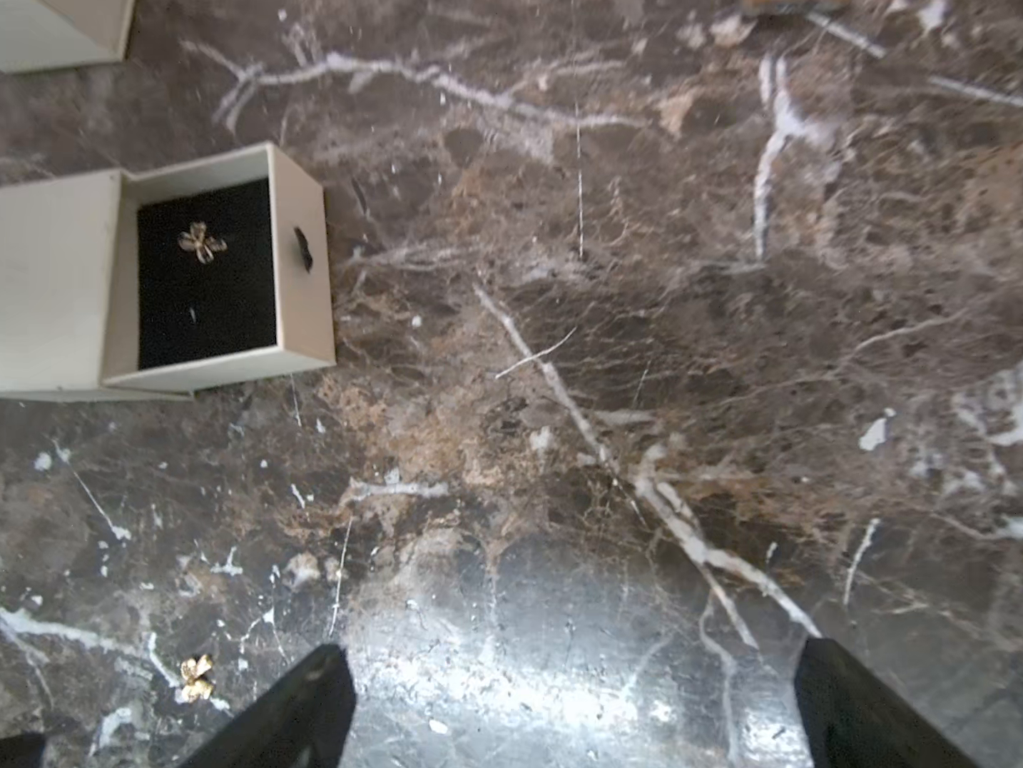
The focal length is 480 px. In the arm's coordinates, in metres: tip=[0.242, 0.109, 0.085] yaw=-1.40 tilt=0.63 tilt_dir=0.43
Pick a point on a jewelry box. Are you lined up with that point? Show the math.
Jewelry box: at (33, 282)
Going straight down, the gripper lands at: (617, 580)
Error right in the picture ≈ -0.221 m
Error up in the picture ≈ 0.102 m
Picture right, in the arm's axes = (cos(yaw), sin(yaw)) = (cos(-1.40), sin(-1.40)) = (0.170, -0.985)
Picture up, in the arm's axes = (-sin(yaw), cos(yaw)) = (0.985, 0.170)
Move = error right × picture right + error up × picture up = -0.221 × (0.170, -0.985) + 0.102 × (0.985, 0.170) = (0.063, 0.235) m
Goal = tip + move = (0.242, 0.109) + (0.063, 0.235) = (0.305, 0.344) m
Length of the move = √(0.063² + 0.235²) = 0.243 m
Lined up (within 0.02 m)? 0.243 ≥ 0.02, so no
